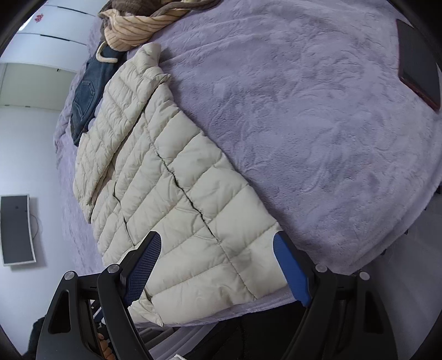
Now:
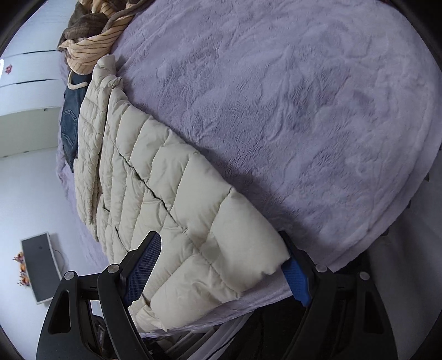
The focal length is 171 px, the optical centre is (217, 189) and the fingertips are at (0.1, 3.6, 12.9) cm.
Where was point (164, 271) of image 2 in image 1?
[187, 273]
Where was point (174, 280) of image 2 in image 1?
[197, 282]
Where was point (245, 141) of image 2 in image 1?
[286, 186]
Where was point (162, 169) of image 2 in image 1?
[212, 188]
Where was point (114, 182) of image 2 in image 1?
[139, 177]
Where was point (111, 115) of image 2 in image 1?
[156, 112]
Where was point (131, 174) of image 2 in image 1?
[168, 179]
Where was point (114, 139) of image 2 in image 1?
[154, 137]
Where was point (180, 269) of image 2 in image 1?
[206, 273]
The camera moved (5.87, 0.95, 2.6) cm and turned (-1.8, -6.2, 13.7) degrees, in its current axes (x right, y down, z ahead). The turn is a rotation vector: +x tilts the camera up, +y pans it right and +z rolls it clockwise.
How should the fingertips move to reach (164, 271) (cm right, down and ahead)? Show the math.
In image 1: (187, 273)
Lens distortion: too large to triangulate
Depth by eye: about 15.1 cm
Right of the camera: about -5.3 cm
Down from the camera: about 8.2 cm
Offset = (right, down, depth) - fingertips = (-5.3, 8.2, 15.1) - (0.1, 3.6, 12.9) = (-5.4, 4.6, 2.2) cm
Between the fingers? no
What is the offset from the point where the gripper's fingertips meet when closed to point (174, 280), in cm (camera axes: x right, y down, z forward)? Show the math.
In image 1: (197, 282)
Lens distortion: too large to triangulate
Depth by eye: about 13.8 cm
Right of the camera: about -4.0 cm
Down from the camera: about 8.4 cm
Offset = (right, down, depth) - fingertips = (-4.0, 8.4, 13.8) - (0.1, 3.6, 12.9) = (-4.1, 4.8, 0.9) cm
Between the fingers? no
